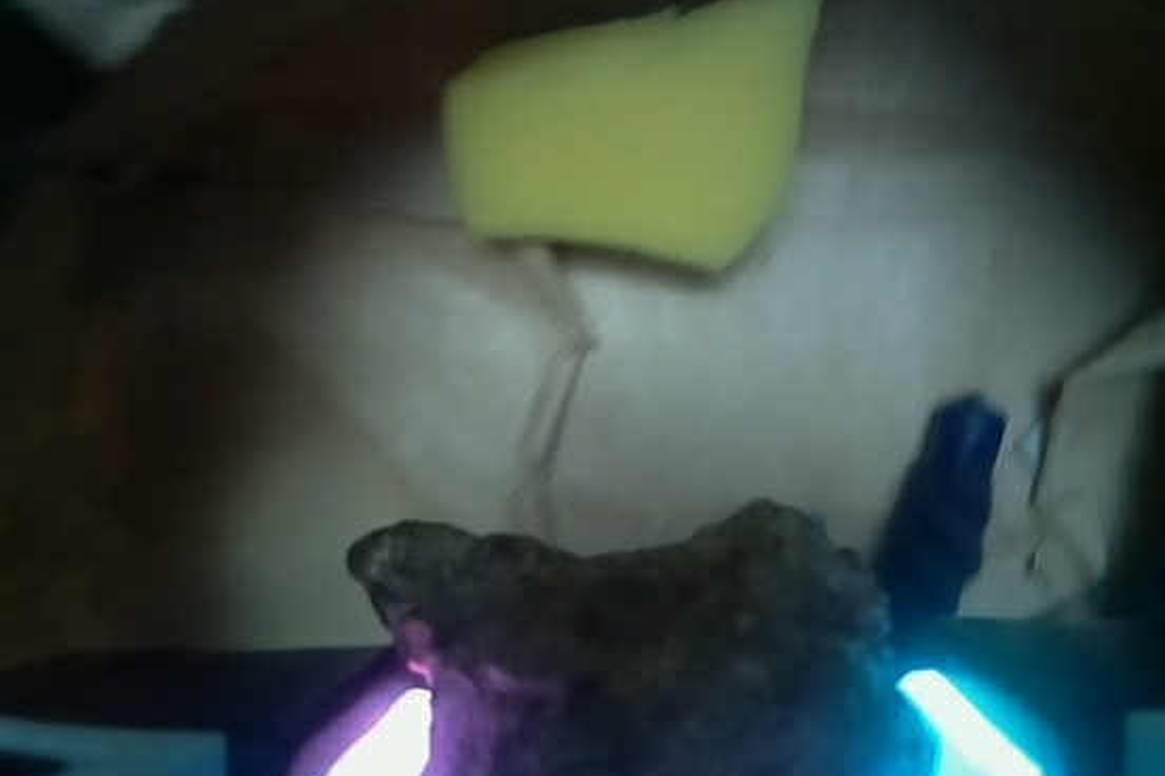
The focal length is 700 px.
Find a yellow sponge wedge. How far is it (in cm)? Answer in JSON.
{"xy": [629, 133], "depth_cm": 11.8}
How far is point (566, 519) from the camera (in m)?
0.145
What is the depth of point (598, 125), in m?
0.118
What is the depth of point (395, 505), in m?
0.143
